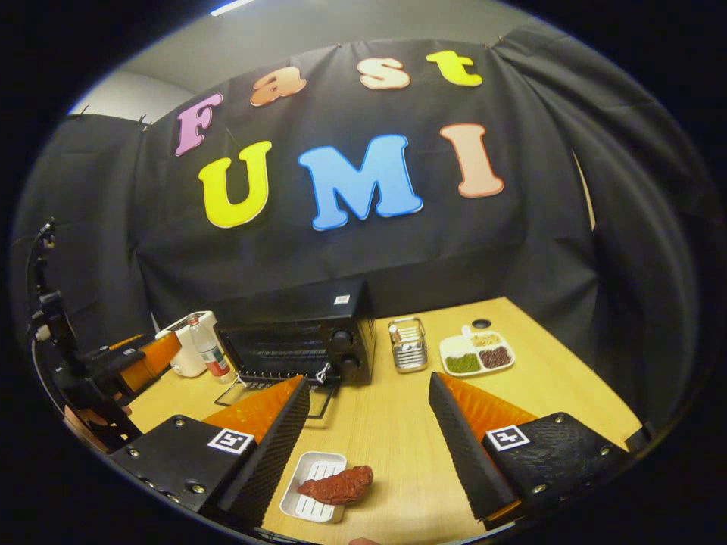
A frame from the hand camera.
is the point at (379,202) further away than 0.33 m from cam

Yes

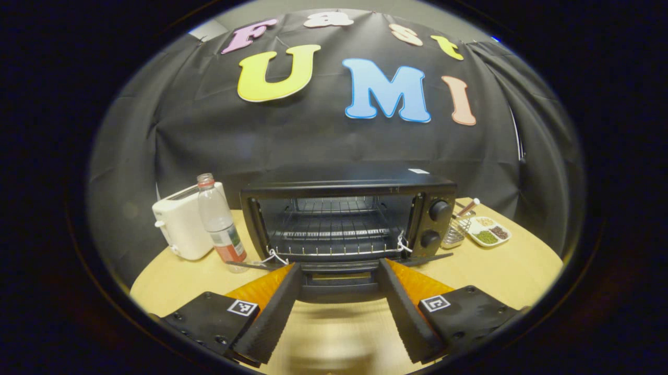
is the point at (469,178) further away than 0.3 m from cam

Yes

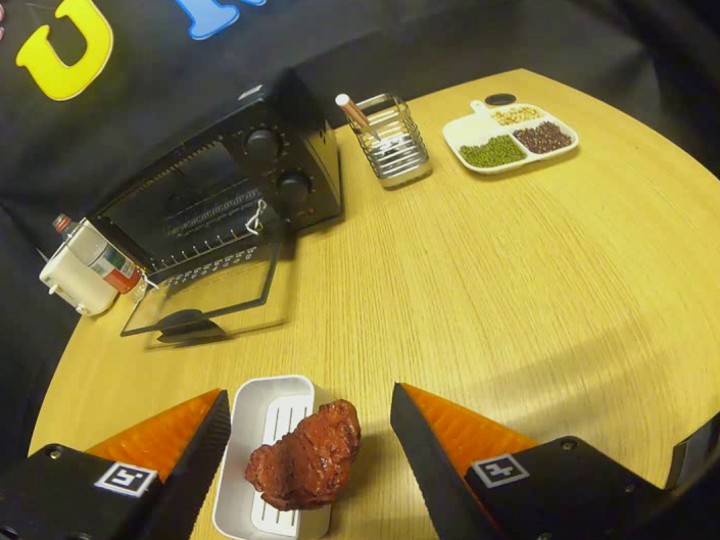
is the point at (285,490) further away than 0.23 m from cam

No

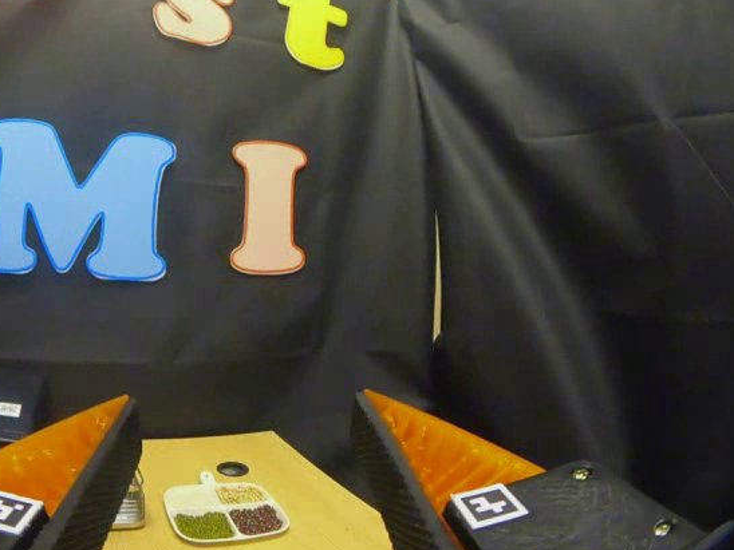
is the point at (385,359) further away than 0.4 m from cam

Yes

